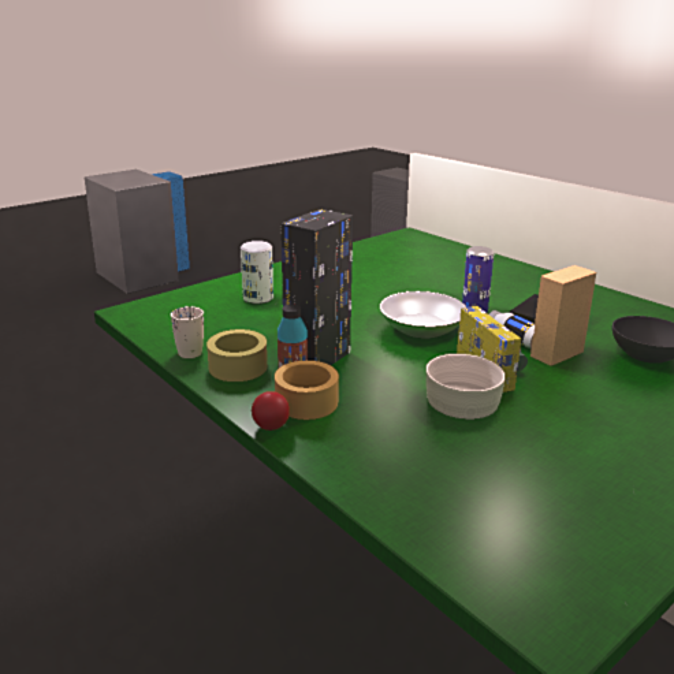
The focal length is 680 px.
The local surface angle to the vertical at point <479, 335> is 0°.
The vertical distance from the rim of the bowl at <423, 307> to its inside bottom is 3.6 centimeters.
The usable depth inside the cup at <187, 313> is 7.7 centimeters.
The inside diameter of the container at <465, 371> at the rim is 11.5 centimeters.
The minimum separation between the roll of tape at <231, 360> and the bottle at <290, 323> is 2.7 centimeters.
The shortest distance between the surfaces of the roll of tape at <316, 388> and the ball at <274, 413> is 1.0 centimeters.
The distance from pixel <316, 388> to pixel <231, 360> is 17.6 centimeters.
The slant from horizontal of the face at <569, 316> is 90°.
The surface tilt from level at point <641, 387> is 0°.
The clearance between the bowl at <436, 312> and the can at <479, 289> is 3.5 centimeters.
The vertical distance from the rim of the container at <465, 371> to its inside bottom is 4.8 centimeters.
